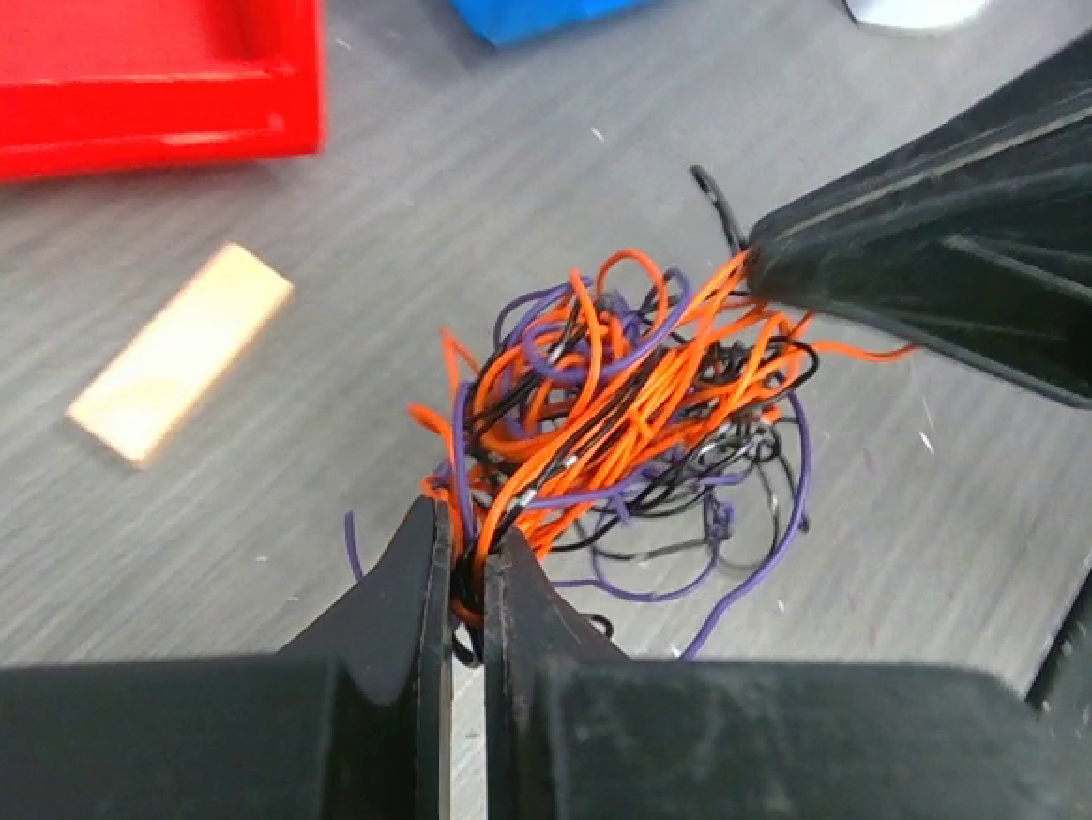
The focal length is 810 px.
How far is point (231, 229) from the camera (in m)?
0.277
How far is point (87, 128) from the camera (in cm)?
23.4
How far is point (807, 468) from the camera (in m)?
0.302
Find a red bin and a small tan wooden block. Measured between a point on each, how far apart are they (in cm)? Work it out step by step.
Red bin: pixel (32, 83), depth ≈ 22.3 cm
Small tan wooden block: pixel (147, 391), depth ≈ 24.0 cm
Difference across the image ≈ 8.8 cm
Depth difference = 24.0 − 22.3 = 1.7 cm
Distance = √(difference across the image² + depth difference²) = √(8.8² + 1.7²) = 9.0 cm
